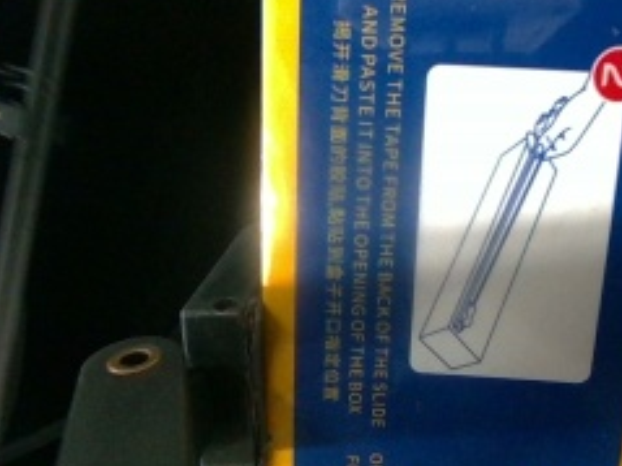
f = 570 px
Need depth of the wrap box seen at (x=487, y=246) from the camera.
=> Its depth is about 0.074m.
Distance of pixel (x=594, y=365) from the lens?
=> About 0.075m from the camera.
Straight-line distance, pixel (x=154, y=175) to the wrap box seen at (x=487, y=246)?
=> I get 1.057m.
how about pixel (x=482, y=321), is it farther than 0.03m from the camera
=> Yes.
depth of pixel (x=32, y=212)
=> It's about 0.985m away.
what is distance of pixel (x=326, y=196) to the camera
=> 0.077m.
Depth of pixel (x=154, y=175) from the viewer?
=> It's about 1.081m away.
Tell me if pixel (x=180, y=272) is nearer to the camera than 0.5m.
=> No.
